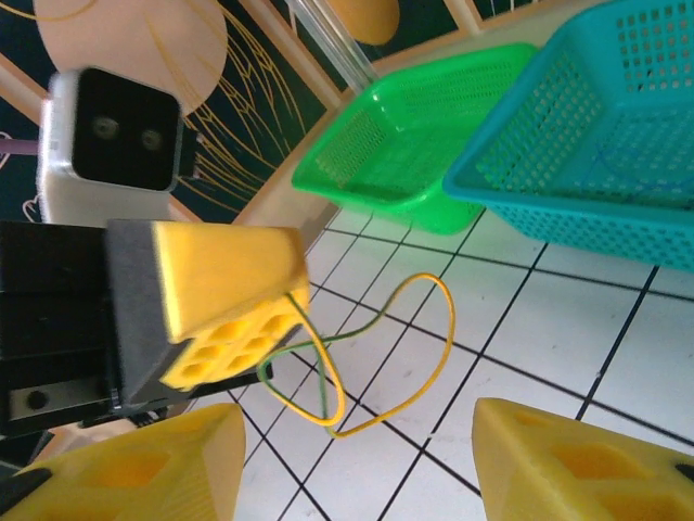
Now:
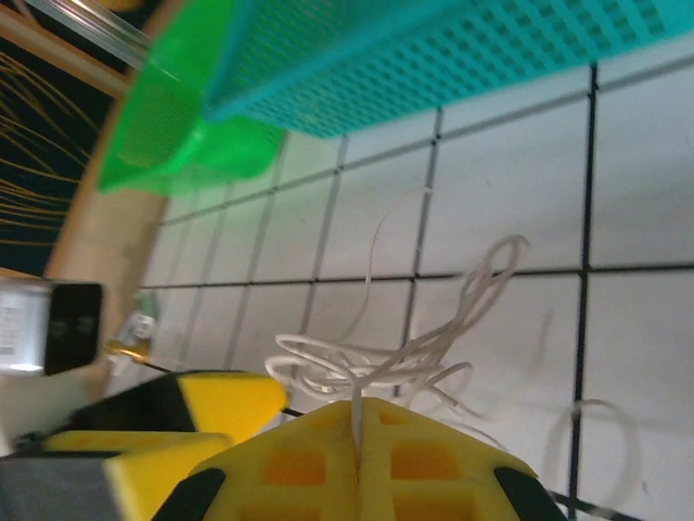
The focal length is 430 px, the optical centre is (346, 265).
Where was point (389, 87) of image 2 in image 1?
[627, 240]
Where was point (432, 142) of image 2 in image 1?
[640, 292]
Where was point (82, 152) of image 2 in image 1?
[287, 146]
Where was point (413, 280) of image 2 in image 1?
[583, 401]
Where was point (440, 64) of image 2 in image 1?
[690, 249]
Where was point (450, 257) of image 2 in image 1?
[628, 399]
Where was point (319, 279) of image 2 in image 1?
[484, 355]
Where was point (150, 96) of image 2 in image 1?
[358, 119]
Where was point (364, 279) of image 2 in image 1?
[533, 377]
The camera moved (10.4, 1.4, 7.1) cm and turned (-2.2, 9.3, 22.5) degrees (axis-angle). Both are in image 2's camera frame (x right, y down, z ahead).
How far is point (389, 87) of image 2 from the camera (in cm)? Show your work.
Same point in image 1: (627, 240)
Lens distortion: small
Without the rotation = (627, 240) rotated by (2.2, -9.3, -22.5) degrees = (509, 141)
Parallax in x = 509 - 389 = 120 px
Pixels from centre = 509 - 346 = 163 px
Depth = (focal length × move right - pixels from centre × move ahead) / parallax = (430 × 10.4 - 163 × 7.1) / 120 = (4472 - 1157.3) / 120 = 3314.7 / 120 = 27.6 cm
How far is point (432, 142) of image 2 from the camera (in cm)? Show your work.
Same point in image 1: (640, 292)
Lens distortion: small
Without the rotation = (640, 292) rotated by (2.2, -9.3, -22.5) degrees = (536, 182)
Parallax in x = 536 - 432 = 104 px
Pixels from centre = 536 - 346 = 190 px
Depth = (focal length × move right - pixels from centre × move ahead) / parallax = (430 × 10.4 - 190 × 7.1) / 104 = (4472 - 1349) / 104 = 3123 / 104 = 30.0 cm
